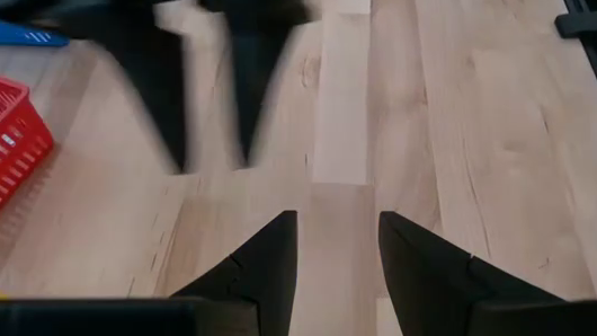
How far is the spot at <68, 24> from me, looking through this camera (inches)?

5.9

What's the straight distance from the spot at <68, 24> over to the spot at <578, 63> (inches)?

15.3

Along the viewing direction, how far away is the spot at <578, 63> (inches)?

12.6

From where this photo was taken, how far away is the spot at <50, 170> (inches)?

11.3

In this image, is the spot at <333, 283> over 13 inches away from the camera? True or false?

False.

